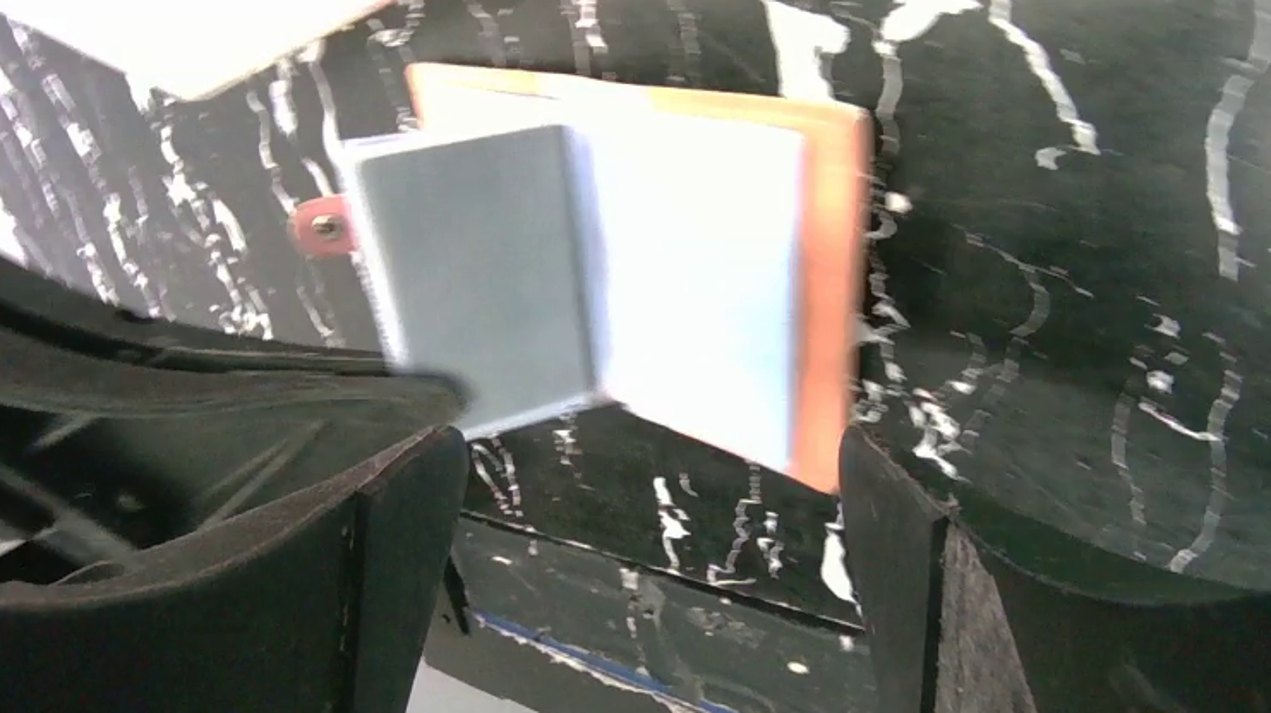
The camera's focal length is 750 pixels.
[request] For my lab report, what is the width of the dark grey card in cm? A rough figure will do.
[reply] 6
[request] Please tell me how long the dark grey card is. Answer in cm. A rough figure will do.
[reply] 8
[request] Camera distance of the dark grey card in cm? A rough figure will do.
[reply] 19
